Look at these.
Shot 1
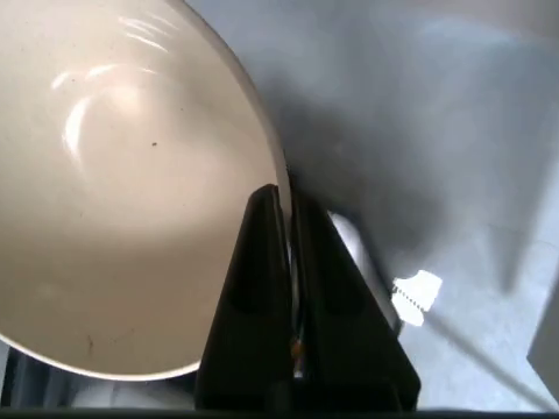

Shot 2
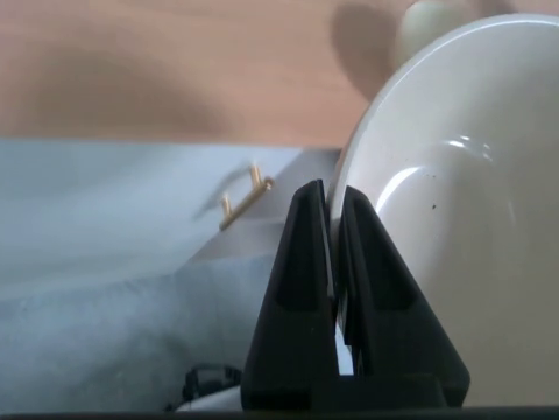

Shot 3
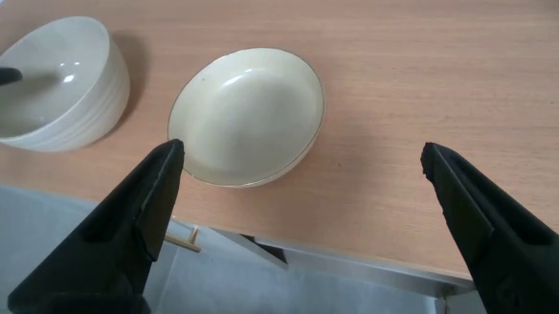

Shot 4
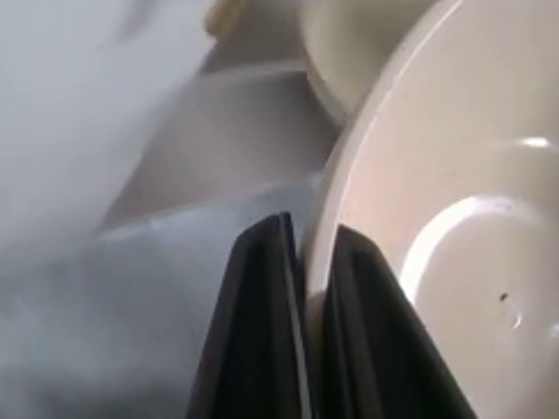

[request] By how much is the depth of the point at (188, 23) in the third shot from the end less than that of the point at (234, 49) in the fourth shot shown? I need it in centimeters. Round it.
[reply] 26cm.
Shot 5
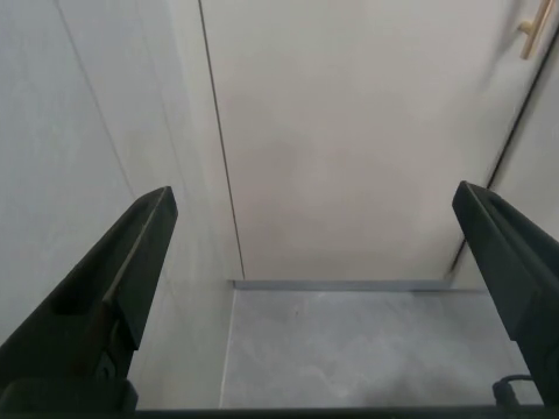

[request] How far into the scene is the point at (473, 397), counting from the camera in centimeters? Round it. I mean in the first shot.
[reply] Around 76cm.
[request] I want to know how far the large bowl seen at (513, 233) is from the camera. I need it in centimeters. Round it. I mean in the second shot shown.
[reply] Around 17cm.
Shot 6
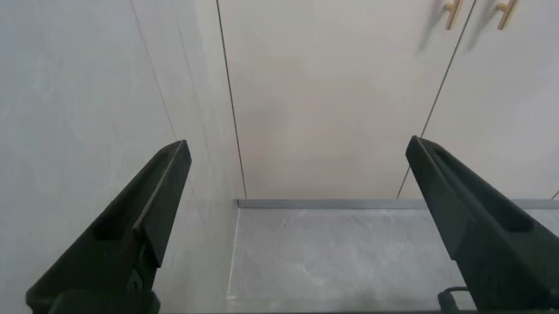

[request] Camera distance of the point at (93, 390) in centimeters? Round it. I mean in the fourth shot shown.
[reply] Around 81cm.
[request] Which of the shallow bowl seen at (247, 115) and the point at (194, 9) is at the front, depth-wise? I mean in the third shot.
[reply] The shallow bowl seen at (247, 115).
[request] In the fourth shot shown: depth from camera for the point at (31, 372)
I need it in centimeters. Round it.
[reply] Around 79cm.
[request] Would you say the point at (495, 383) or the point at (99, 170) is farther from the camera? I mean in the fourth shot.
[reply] The point at (99, 170).
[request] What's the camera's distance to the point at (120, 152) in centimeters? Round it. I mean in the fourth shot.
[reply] Around 53cm.
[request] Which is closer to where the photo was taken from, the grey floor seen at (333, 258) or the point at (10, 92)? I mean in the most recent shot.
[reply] The point at (10, 92).
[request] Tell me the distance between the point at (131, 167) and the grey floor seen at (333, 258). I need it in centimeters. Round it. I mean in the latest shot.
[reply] Around 66cm.
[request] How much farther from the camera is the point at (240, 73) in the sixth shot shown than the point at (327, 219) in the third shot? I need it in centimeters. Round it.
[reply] 31cm.
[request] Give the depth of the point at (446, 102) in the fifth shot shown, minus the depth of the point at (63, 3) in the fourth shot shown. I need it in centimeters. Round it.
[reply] 16cm.
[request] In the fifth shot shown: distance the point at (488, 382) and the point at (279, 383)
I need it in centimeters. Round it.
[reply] Around 41cm.
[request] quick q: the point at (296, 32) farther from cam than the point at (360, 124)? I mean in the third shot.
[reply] Yes.
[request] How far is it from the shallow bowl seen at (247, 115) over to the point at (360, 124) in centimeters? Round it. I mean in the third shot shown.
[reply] Around 10cm.
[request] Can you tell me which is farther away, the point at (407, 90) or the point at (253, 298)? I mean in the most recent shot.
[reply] The point at (253, 298).
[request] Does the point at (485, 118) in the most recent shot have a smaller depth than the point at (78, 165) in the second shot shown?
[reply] No.
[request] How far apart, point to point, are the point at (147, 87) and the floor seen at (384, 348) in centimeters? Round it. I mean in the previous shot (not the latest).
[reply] Around 68cm.
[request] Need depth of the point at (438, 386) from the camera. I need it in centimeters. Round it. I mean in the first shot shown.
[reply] Around 76cm.
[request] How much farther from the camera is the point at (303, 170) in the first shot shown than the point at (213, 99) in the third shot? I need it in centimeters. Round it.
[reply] 40cm.
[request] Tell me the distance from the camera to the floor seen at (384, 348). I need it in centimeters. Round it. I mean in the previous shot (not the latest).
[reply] Around 77cm.
